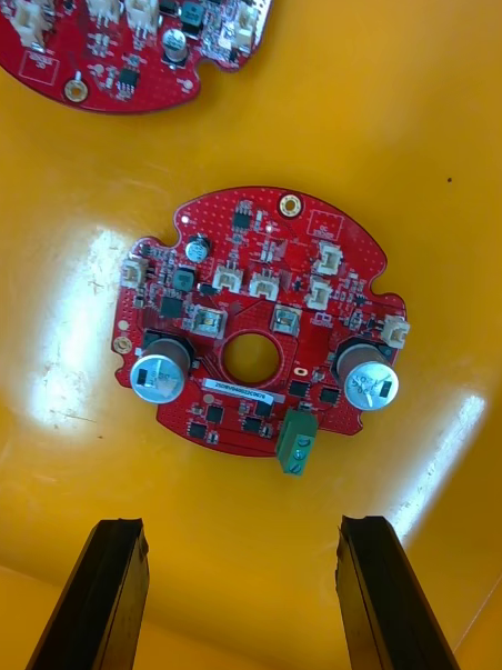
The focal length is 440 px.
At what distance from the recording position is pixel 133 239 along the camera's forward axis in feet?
0.466

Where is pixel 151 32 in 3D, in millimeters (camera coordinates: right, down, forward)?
(-28, -85, 119)

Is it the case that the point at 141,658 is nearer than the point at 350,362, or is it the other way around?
the point at 350,362

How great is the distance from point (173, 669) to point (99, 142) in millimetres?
187

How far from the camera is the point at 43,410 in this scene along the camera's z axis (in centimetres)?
15.3

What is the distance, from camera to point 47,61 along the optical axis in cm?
11.8

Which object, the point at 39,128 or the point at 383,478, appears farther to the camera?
the point at 383,478

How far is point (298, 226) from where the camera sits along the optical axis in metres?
0.128

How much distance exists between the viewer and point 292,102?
0.444 feet

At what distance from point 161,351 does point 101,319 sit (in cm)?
3.2

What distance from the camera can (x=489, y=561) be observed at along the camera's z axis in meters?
0.170

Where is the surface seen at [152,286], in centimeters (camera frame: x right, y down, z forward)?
(-3.1, -1.5, 13.5)

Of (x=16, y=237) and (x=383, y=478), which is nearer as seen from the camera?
(x=16, y=237)

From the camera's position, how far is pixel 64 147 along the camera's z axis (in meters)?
0.136

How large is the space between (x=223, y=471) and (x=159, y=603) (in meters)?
0.062

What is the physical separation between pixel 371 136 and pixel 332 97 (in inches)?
0.68

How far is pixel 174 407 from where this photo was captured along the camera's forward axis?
150mm

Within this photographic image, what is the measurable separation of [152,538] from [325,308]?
0.108m

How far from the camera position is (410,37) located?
0.435 ft

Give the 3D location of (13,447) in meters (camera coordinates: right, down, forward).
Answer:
(-0.085, 0.040, 0.156)
